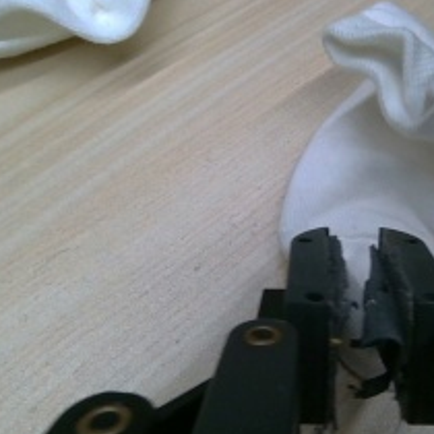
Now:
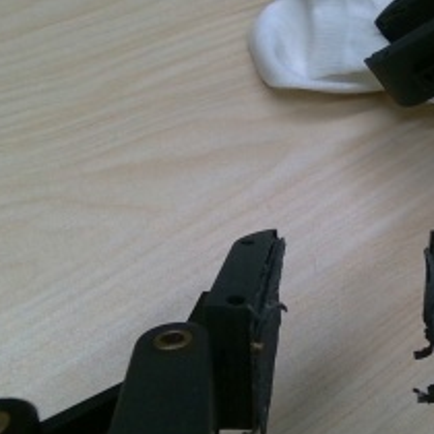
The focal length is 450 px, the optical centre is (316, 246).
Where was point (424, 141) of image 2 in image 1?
[114, 103]
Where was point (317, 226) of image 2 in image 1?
out of view
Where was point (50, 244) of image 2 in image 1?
out of view
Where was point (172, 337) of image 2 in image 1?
on the gripper
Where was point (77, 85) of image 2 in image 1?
out of view
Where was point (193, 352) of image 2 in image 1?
on the gripper
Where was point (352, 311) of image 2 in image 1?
out of view
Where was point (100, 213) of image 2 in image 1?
out of view
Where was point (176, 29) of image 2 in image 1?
out of view
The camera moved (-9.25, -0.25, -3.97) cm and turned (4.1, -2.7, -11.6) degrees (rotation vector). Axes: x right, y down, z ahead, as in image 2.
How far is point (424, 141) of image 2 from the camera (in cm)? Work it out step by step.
In image 1: (114, 103)
Lens distortion: small
With the camera's turn undone = (114, 103) rotated by (-4.1, 2.7, 11.6) degrees = (171, 106)
Parallax in x = 171 - 424 = -253 px
Pixels from centre = 171 - 316 = -145 px
Depth = (focal length * move right - pixels from centre * move ahead) / parallax = (450 * (-9.25) - (-145) * (-3.97)) / (-253) = (-4162.5 - 575.65) / (-253) = -4738.15 / (-253) = 18.7 cm
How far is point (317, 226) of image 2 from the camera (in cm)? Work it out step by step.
In image 1: out of view, so can't triangulate
Depth ~ 15.7 cm
